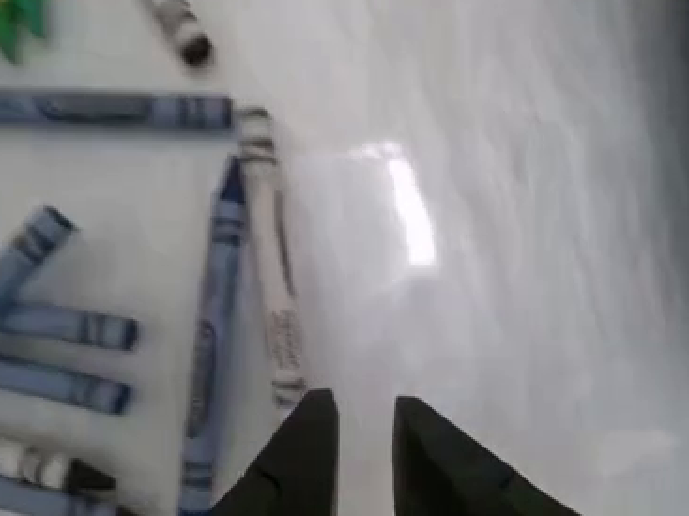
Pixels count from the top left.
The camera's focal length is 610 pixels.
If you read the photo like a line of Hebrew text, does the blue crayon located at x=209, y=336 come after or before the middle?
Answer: After
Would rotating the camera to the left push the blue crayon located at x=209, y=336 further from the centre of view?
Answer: No
